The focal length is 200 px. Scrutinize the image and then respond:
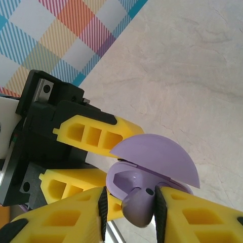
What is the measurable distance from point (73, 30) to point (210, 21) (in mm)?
396

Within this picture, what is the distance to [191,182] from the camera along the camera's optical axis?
0.09 meters

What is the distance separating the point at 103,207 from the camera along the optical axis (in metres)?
0.09

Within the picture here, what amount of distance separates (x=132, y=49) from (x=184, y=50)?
164 millimetres

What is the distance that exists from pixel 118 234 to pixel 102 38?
59.4cm

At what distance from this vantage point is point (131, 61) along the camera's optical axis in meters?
0.57

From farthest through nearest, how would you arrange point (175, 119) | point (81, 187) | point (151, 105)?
1. point (151, 105)
2. point (175, 119)
3. point (81, 187)

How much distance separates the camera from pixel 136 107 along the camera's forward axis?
505 millimetres

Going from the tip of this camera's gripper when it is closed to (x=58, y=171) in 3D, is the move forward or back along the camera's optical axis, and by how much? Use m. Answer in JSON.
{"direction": "forward", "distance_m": 0.030}

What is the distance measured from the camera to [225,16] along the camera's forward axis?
0.45m

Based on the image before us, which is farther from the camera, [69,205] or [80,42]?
[80,42]

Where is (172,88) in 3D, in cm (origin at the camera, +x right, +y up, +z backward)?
(12.1, 7.8, -46.5)

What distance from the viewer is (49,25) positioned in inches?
22.59

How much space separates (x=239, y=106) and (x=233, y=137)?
63 mm

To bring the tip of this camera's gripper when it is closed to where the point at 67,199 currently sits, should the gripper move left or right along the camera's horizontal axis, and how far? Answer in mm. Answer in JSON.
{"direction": "left", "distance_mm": 25}

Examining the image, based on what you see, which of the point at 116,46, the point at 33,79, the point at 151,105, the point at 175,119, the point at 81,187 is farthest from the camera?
the point at 116,46

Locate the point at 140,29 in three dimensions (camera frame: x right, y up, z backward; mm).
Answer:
(57, 277, -597)

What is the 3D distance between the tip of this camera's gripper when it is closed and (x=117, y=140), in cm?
3.8

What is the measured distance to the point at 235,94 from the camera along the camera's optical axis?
1.246ft

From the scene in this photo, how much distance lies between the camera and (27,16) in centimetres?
53.4

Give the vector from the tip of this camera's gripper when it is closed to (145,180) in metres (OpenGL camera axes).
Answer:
(0.008, 0.004, -0.011)

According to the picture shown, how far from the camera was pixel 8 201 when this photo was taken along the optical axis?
129 millimetres

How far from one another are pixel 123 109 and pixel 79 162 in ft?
1.21

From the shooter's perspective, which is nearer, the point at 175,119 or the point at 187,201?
the point at 187,201

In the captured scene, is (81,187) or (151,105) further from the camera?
(151,105)

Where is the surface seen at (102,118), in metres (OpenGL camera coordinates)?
(-0.011, 0.002, -0.119)

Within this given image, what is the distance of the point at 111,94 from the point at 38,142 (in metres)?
0.45
